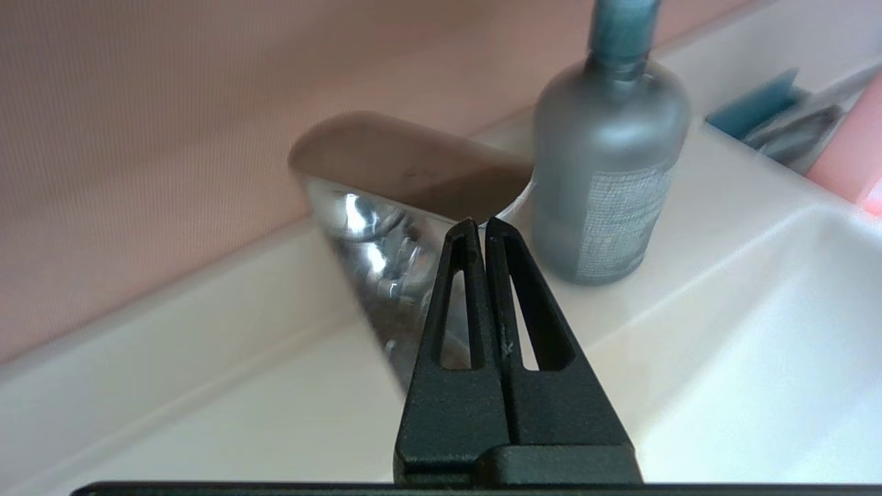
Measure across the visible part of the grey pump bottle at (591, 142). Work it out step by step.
Physical span ≈ 6.6 cm
Opposite edges: (533, 141), (683, 144)
Apparent span = √((683 - 533)² + (144 - 141)²) = 150 px
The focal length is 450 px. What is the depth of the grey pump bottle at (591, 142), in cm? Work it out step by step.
Distance from the camera = focal length × physical span / apparent span = 450 × 6.6 / 150 = 19.8 cm
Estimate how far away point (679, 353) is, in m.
0.323
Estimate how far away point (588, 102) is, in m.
0.189
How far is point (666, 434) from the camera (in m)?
0.324
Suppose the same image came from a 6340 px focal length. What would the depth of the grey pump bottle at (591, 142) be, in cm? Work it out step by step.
Distance from the camera = focal length × physical span / apparent span = 6340 × 6.6 / 150 = 279.0 cm
